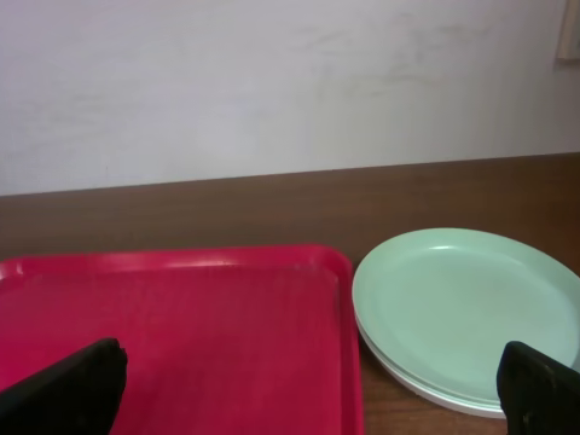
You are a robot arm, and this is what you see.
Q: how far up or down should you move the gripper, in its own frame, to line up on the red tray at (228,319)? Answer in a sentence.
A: Shift 158 millimetres down.
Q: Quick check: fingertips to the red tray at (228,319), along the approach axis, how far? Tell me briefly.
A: 207 millimetres ahead.
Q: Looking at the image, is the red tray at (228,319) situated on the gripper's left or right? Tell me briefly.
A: Left, that's it.
